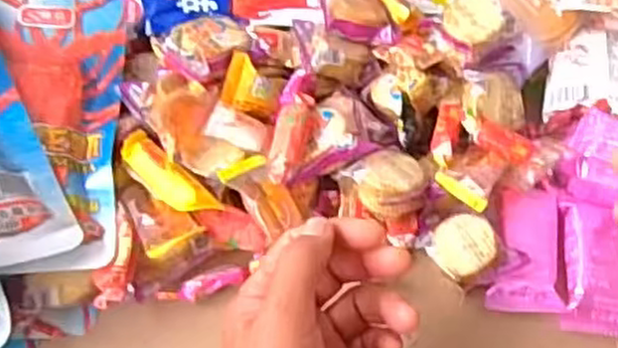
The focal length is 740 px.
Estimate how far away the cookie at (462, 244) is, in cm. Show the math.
Edge pixels: (438, 267), (489, 222)
Real size ≈ 4.1 cm
Size in pixels = √((489 - 438)² + (267 - 222)²) = 68 px
Distance from the camera = focal length × real size / size in pixels = 740 × 4.1 / 68 = 44.6 cm
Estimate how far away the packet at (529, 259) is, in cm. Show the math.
Edge pixels: (529, 190), (526, 313)
Real size ≈ 7.5 cm
Size in pixels = √((529 - 526)² + (313 - 190)²) = 123 px
Distance from the camera = focal length × real size / size in pixels = 740 × 7.5 / 123 = 45.1 cm
